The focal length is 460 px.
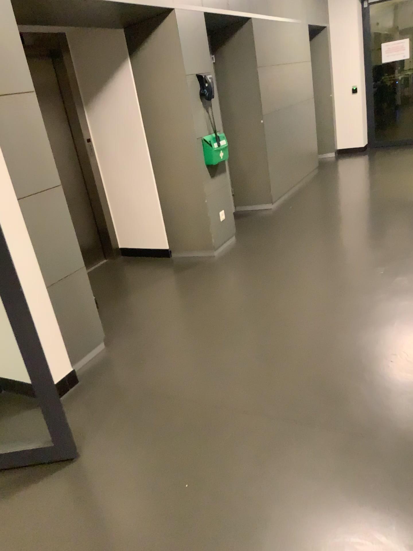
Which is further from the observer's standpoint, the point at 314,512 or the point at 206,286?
the point at 206,286

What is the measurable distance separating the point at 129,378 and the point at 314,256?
2.05m

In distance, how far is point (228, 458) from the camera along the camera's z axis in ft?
6.36

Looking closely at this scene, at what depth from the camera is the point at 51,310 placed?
263cm

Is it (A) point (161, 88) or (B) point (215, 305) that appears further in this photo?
(A) point (161, 88)

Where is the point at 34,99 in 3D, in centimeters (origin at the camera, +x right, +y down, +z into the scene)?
(-89, -89, 240)

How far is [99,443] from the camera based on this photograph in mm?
2164

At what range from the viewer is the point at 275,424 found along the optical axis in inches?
82.1

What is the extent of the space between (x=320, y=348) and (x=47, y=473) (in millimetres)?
1540

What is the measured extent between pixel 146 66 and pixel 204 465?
10.8 feet

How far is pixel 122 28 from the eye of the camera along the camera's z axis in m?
3.78

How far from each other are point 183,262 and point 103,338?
1.42 meters

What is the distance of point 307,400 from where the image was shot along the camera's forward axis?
220 centimetres

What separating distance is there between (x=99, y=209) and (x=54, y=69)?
133cm

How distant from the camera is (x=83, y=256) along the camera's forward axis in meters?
4.64

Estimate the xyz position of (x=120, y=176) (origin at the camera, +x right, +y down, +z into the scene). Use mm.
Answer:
(-825, -902, 4461)

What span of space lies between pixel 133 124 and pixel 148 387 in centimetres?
254

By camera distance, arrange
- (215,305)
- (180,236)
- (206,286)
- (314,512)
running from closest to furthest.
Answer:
1. (314,512)
2. (215,305)
3. (206,286)
4. (180,236)

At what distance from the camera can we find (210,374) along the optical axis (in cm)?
255

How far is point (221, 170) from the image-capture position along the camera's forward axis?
4.43m

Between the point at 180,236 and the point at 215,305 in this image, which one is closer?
the point at 215,305

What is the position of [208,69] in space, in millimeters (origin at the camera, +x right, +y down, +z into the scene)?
(29, -1810, 4152)

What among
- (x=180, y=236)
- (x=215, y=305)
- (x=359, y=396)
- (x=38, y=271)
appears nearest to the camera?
(x=359, y=396)
